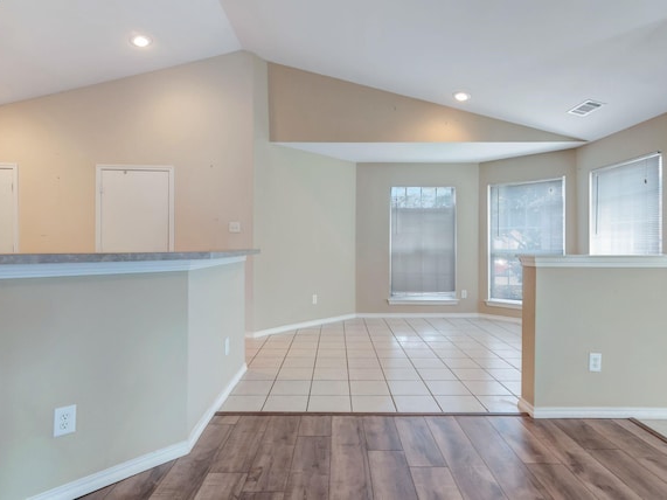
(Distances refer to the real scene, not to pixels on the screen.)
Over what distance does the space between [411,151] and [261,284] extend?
8.19ft

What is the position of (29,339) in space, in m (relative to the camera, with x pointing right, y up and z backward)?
(-1.22, -0.36, -1.55)

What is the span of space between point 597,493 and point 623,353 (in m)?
1.04

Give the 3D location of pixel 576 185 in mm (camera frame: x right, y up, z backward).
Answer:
(3074, 819, -4747)

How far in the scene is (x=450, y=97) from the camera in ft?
13.8

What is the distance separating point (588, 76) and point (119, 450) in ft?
14.0

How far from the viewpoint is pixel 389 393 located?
278 cm

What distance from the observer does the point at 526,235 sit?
5.21 metres

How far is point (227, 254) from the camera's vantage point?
2.45 m

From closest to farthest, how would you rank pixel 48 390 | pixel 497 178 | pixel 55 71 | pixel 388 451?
1. pixel 48 390
2. pixel 388 451
3. pixel 55 71
4. pixel 497 178

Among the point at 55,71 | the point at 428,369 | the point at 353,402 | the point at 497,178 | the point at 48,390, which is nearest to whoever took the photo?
the point at 48,390

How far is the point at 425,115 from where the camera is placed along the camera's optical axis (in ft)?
14.5

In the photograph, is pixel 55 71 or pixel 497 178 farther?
pixel 497 178

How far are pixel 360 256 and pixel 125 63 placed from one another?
3645 mm

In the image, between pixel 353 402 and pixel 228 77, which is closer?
pixel 353 402

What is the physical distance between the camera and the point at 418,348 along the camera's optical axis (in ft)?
13.0

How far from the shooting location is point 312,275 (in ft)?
16.7

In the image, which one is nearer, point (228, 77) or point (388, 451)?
point (388, 451)

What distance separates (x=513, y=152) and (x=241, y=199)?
3.49 m

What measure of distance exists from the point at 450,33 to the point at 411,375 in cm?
283

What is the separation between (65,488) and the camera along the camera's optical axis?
1637mm

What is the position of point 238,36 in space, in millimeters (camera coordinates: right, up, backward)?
(-986, 2230, -3993)

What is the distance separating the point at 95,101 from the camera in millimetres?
4255
